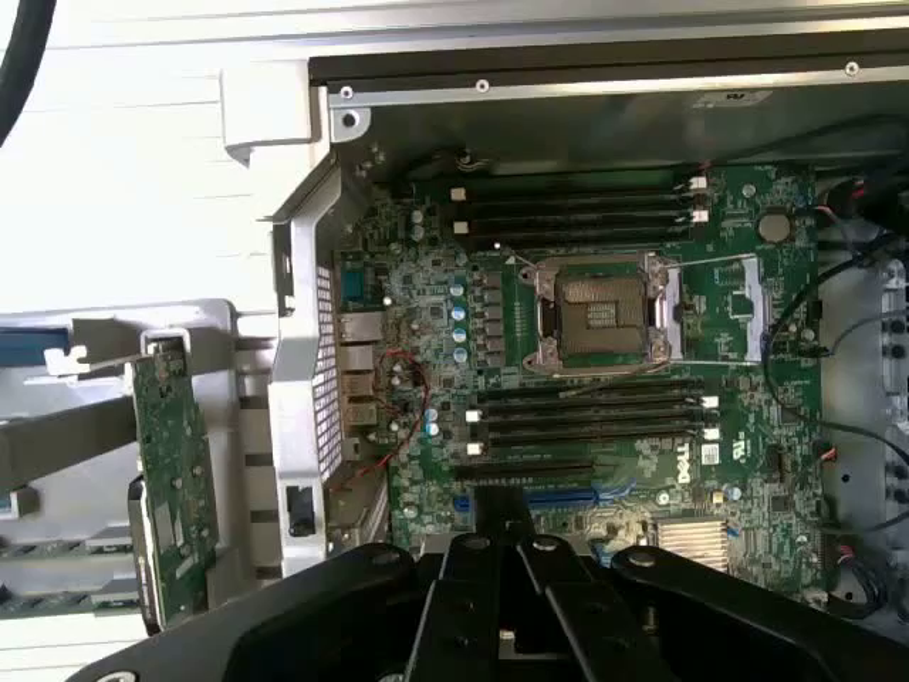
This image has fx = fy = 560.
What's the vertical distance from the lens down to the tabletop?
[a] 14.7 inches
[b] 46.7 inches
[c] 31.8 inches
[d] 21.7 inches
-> [a]
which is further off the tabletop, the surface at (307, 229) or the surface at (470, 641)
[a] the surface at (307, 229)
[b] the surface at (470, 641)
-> [b]
